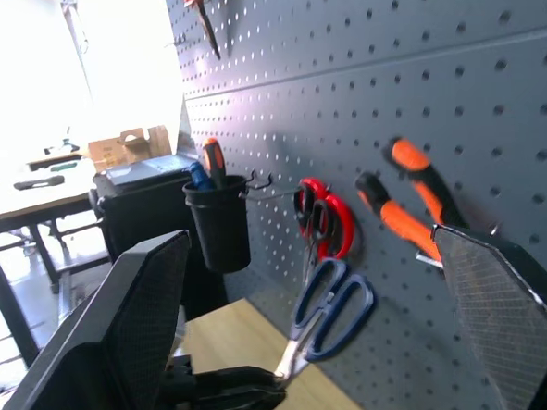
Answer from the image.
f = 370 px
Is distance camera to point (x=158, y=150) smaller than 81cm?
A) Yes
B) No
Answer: B)
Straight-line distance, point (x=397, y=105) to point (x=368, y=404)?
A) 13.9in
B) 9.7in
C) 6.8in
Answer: A)
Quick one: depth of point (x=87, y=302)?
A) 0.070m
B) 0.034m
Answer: A)
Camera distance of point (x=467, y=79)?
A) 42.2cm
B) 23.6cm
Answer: B)
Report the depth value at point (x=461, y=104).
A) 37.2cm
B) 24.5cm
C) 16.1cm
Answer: B)
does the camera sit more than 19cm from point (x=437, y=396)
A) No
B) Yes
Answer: B)
